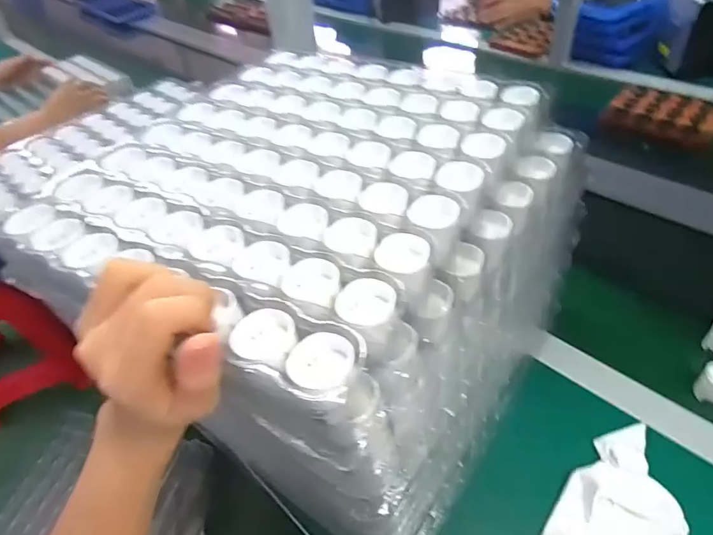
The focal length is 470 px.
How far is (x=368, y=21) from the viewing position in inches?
53.85

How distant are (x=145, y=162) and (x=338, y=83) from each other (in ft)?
0.594

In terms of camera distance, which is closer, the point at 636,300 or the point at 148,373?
the point at 148,373

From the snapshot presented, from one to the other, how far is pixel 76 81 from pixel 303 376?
45.64 inches

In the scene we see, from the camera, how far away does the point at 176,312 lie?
0.706ft

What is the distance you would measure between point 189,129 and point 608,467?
1.574ft

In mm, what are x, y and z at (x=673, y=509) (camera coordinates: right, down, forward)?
(275, 210, 393)

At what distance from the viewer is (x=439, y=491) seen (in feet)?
1.324

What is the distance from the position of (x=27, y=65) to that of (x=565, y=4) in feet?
4.230

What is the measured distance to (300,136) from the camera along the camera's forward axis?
1.218 feet

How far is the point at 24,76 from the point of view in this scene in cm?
120.9

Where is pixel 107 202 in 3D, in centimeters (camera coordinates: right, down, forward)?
(-17.8, -4.7, 34.4)

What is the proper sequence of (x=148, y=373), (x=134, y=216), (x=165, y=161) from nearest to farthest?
(x=148, y=373) → (x=134, y=216) → (x=165, y=161)

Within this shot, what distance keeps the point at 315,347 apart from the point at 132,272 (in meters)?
0.094

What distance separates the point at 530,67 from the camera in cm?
107.9

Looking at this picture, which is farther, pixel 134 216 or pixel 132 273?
pixel 134 216

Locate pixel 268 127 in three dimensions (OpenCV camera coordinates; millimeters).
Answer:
(-72, -115, 388)

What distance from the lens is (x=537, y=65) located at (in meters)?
1.067

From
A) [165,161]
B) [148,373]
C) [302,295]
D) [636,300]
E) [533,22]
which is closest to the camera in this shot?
[148,373]

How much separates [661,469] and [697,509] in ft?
0.132

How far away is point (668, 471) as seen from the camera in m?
0.406

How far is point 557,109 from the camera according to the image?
1045mm
